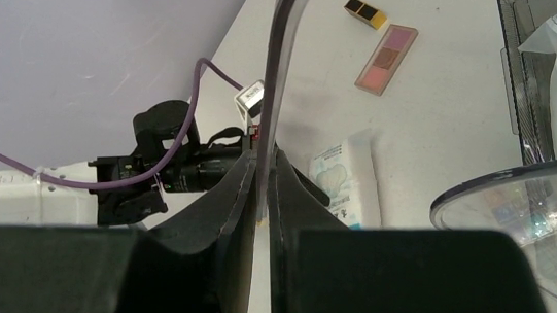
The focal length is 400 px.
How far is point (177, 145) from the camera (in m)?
0.458
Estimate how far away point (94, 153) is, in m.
0.845
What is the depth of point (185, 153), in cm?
47.6
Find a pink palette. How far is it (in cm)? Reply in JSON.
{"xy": [397, 39], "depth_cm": 56.8}
